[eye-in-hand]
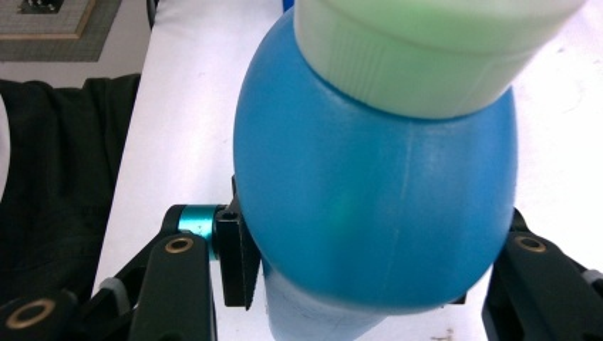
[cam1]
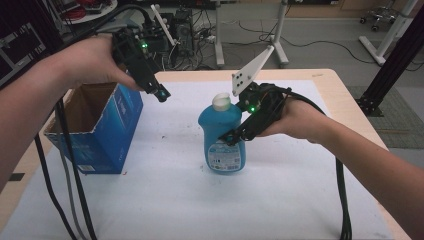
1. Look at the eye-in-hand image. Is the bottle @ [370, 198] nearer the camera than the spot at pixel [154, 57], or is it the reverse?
the bottle @ [370, 198]
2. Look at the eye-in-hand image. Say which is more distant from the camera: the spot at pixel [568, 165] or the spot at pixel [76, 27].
the spot at pixel [76, 27]
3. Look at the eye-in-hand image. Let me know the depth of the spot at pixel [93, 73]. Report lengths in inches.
46 inches
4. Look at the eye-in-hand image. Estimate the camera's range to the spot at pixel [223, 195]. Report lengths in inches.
10 inches
